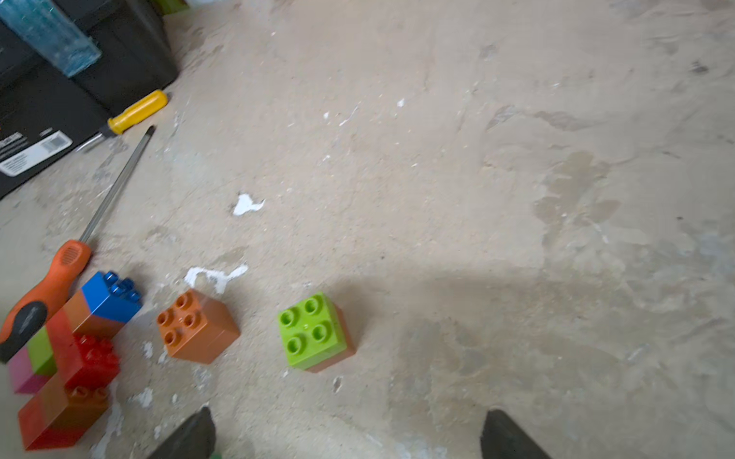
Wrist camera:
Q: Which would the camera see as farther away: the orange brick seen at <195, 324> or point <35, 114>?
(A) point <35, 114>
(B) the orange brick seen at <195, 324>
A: (A)
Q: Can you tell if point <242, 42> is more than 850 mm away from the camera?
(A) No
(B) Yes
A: (A)
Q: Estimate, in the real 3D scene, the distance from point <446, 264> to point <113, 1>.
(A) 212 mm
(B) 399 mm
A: (B)
